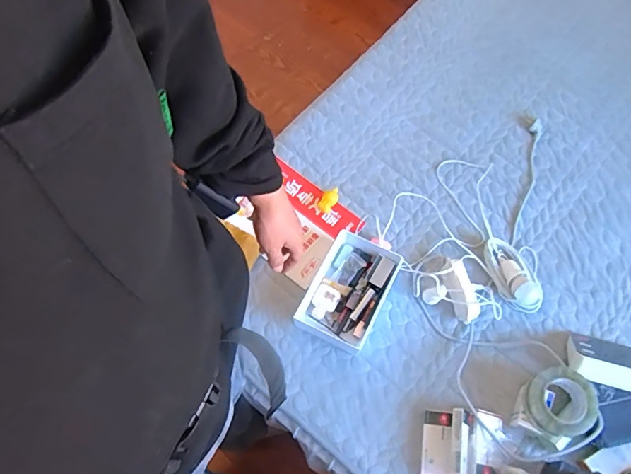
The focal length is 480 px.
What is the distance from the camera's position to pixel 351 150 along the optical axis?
1173 mm

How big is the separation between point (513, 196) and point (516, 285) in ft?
0.78

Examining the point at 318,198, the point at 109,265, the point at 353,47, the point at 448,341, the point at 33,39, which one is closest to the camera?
the point at 33,39

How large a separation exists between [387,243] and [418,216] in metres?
0.10

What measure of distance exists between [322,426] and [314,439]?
0.03 meters

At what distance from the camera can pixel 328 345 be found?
3.138 feet

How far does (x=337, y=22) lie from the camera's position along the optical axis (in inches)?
73.07

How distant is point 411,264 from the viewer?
1.02 meters

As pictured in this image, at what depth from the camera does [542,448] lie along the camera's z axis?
83.4 cm

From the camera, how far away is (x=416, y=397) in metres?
0.90

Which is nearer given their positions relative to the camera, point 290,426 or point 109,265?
point 109,265

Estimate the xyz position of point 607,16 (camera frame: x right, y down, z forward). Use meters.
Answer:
(0.738, -0.550, 1.235)

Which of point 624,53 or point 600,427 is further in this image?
point 624,53

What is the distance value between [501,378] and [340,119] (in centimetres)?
70.2

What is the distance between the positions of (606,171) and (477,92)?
356 millimetres

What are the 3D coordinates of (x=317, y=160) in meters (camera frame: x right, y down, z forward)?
(0.008, -0.171, 1.139)

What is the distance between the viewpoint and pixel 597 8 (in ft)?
4.07

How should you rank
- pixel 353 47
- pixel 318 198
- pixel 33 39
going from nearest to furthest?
pixel 33 39
pixel 318 198
pixel 353 47

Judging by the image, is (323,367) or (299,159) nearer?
(323,367)

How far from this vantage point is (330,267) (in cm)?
101.5

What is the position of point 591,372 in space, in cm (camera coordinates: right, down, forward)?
(52.4, 25.6, 85.5)

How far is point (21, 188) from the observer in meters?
0.20

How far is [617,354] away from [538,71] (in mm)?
713
